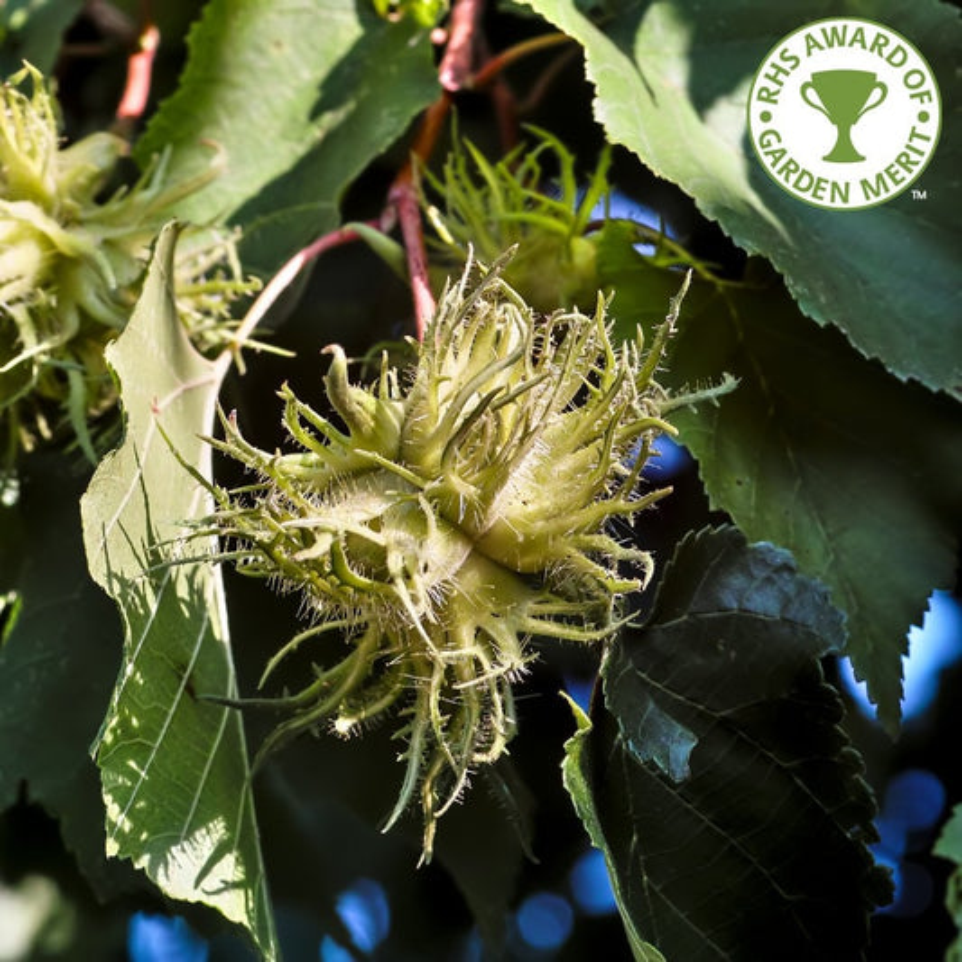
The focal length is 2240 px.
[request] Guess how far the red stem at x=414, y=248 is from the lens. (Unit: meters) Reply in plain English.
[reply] Seen from the camera, the red stem at x=414, y=248 lies at a depth of 0.281m.
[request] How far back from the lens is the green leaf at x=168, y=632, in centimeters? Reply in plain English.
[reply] The green leaf at x=168, y=632 lies at roughly 26.2cm from the camera.
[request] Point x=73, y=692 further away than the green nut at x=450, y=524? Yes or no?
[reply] Yes
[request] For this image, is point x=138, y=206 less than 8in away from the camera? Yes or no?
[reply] No
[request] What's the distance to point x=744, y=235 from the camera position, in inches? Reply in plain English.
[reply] The estimated depth of point x=744, y=235 from the camera is 10.9in.
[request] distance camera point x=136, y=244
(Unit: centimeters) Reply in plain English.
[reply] Point x=136, y=244 has a depth from the camera of 28.9cm.
